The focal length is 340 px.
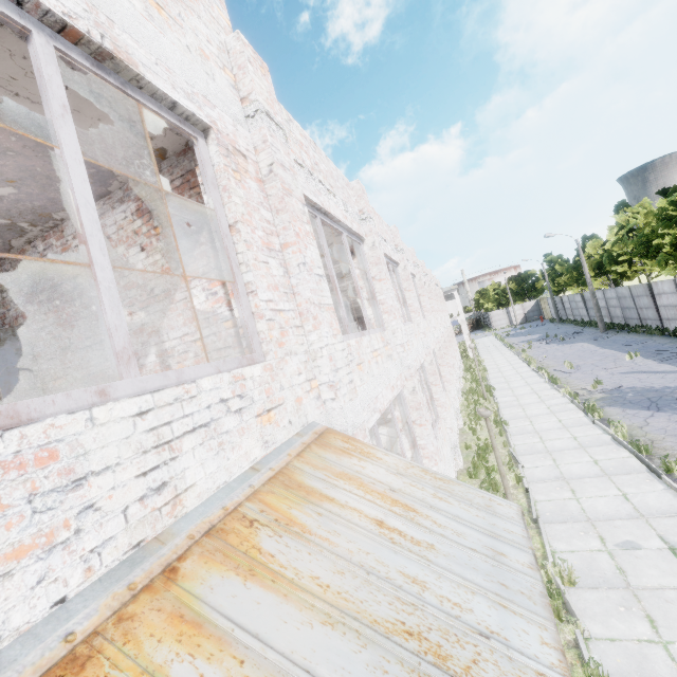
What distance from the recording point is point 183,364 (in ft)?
13.0

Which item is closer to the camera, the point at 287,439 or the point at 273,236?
the point at 287,439

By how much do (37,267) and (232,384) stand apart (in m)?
4.34

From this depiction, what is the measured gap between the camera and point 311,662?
1291 millimetres

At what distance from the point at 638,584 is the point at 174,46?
9.85 m

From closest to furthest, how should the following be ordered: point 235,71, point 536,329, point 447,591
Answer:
point 447,591 < point 235,71 < point 536,329

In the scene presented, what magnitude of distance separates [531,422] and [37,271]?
16.4 metres

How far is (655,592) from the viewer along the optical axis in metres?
5.64

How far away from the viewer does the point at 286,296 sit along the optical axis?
3555 millimetres

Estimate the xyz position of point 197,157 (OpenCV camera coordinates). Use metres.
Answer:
(-1.28, -1.64, 3.06)

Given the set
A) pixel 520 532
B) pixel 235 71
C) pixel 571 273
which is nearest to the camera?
pixel 520 532

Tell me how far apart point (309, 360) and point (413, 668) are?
2.62 metres

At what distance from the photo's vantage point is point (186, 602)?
139 cm

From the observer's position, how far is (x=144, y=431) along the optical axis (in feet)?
5.73

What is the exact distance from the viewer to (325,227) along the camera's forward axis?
24.1 ft

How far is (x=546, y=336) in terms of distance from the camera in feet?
124

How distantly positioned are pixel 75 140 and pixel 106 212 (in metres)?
2.67

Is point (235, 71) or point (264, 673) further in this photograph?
point (235, 71)

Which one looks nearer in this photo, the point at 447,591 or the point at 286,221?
the point at 447,591

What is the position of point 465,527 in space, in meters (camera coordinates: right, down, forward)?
(0.88, 1.30, 2.33)

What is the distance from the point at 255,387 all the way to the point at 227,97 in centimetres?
305

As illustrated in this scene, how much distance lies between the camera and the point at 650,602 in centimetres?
550

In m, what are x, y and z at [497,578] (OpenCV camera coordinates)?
(0.92, 1.38, 1.95)
